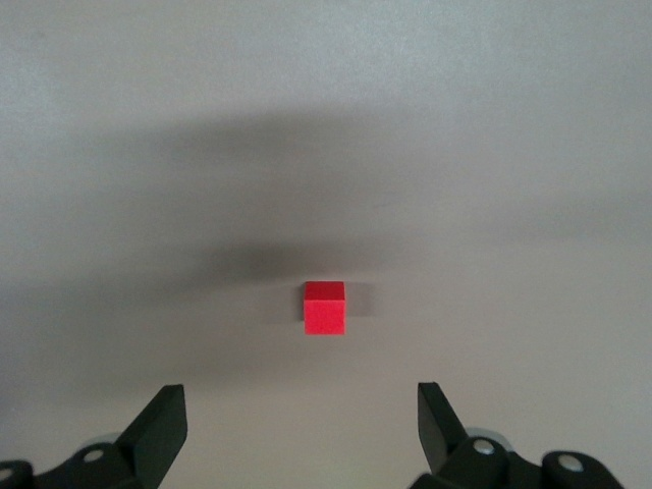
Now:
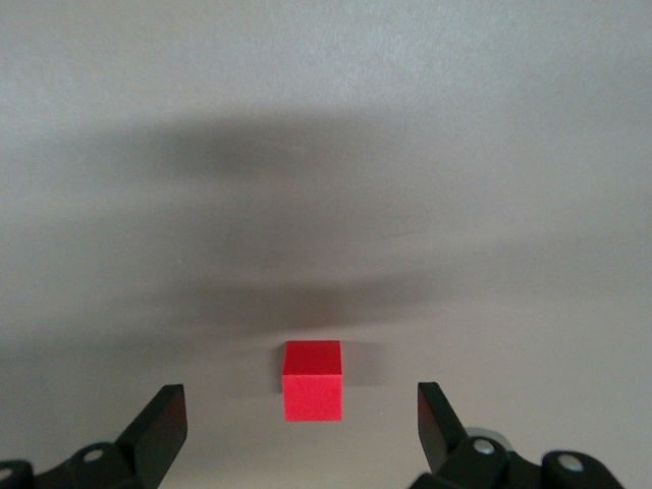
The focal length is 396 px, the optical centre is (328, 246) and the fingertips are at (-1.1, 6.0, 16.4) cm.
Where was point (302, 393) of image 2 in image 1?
[316, 314]
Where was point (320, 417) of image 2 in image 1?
[329, 331]
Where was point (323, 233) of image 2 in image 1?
[331, 204]
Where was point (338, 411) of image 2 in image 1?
[342, 327]
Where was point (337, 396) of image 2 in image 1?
[341, 316]
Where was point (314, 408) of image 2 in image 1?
[325, 324]
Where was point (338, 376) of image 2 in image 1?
[342, 301]
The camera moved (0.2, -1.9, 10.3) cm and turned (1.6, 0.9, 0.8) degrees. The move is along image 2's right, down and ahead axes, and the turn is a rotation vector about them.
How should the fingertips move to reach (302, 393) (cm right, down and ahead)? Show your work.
Match in image 1: (316, 314)
Lens distortion: small
With the camera's turn undone = (316, 314) rotated by (-1.6, -0.9, -0.8) degrees = (311, 326)
Parallax in y = 326 - 393 = -67 px
Pixels from centre = 326 - 246 = 80 px
Depth = (focal length * move down - pixels from centre * move ahead) / parallax = (396 * (-1.9) - 80 * 10.3) / (-67) = (-752.4 - 824) / (-67) = -1576.4 / (-67) = 23.5 cm
Right of the camera = (x - centre x) * depth / focal length = (302 - 328) * 23.5 / 396 = -1.5 cm
Down from the camera = (y - centre y) * depth / focal length = (393 - 246) * 23.5 / 396 = 8.7 cm
Offset = (right, down, depth) - fingertips = (-1.5, 8.7, 23.5) - (-1.1, 6.0, 16.4) = (-0.4, 2.7, 7.1) cm
Is that point where the fingertips would close? no
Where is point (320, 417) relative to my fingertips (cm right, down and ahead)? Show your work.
Match in image 1: (329, 331)
Lens distortion: small
With the camera's turn undone = (329, 331) rotated by (-1.6, -0.9, -0.8) degrees = (324, 343)
Parallax in y = 343 - 417 = -74 px
Pixels from centre = 343 - 246 = 97 px
Depth = (focal length * move down - pixels from centre * move ahead) / parallax = (396 * (-1.9) - 97 * 10.3) / (-74) = (-752.4 - 999.1) / (-74) = -1751.5 / (-74) = 23.7 cm
Right of the camera = (x - centre x) * depth / focal length = (320 - 328) * 23.7 / 396 = -0.5 cm
Down from the camera = (y - centre y) * depth / focal length = (417 - 246) * 23.7 / 396 = 10.2 cm
Offset = (right, down, depth) - fingertips = (-0.5, 10.2, 23.7) - (-1.1, 6.0, 16.4) = (0.6, 4.2, 7.3) cm
Is that point where the fingertips would close? no
